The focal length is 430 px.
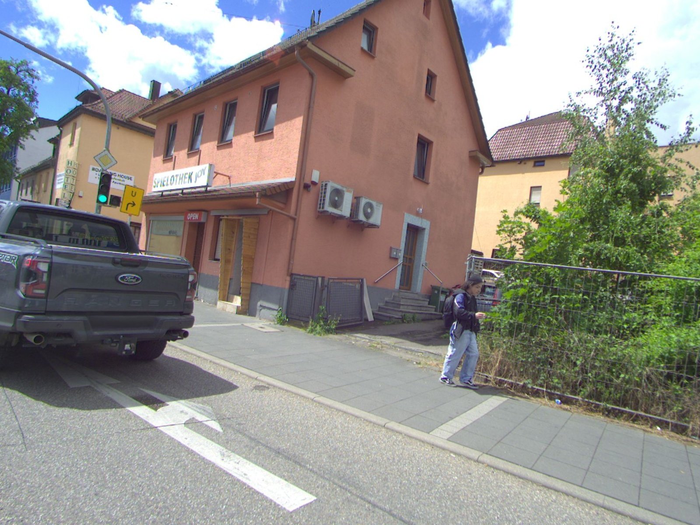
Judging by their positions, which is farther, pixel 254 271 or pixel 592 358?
pixel 254 271

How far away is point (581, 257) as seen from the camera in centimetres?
763

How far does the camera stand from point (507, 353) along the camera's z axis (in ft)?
22.2

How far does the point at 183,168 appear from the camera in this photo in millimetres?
15510

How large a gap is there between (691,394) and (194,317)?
6225 millimetres

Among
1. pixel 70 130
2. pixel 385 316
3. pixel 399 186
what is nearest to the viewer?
pixel 385 316

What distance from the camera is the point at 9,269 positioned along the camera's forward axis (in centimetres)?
406

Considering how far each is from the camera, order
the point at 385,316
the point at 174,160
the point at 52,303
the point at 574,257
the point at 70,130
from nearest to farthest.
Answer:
the point at 52,303
the point at 574,257
the point at 385,316
the point at 174,160
the point at 70,130

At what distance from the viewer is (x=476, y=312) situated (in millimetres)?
6151

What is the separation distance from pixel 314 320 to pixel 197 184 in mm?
5658

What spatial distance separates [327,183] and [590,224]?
5994 millimetres

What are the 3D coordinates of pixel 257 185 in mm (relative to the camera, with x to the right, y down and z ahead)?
(-2485, -1988, 11688)

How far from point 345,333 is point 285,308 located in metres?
1.65

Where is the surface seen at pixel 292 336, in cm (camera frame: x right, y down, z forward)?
(-120, 148, 901)

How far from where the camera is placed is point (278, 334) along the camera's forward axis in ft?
29.4

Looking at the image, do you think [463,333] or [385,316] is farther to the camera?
[385,316]

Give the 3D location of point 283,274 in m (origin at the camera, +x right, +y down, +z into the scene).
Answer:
(-1.62, 0.30, 10.61)

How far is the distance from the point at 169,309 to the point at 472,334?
166 inches

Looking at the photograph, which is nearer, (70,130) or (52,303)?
(52,303)

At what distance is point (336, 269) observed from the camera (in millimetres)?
11845

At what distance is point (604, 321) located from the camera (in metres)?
7.32

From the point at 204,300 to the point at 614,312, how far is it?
7087mm

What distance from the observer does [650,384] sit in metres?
5.71
